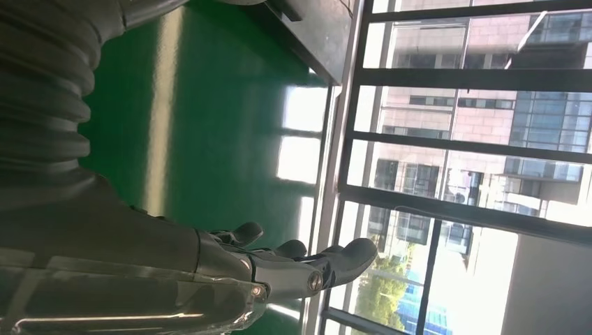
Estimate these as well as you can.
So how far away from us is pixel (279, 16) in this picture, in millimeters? approximately 516 mm
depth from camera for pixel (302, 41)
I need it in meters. approximately 0.593 m
